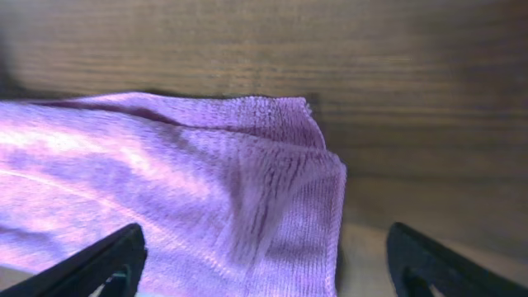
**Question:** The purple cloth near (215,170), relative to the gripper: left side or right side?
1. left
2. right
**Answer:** 1. left

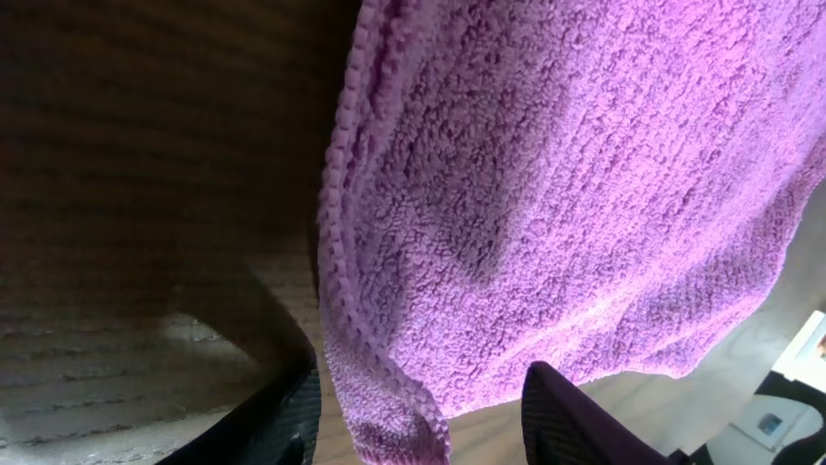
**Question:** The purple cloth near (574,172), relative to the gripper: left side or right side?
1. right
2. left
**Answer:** 1. right

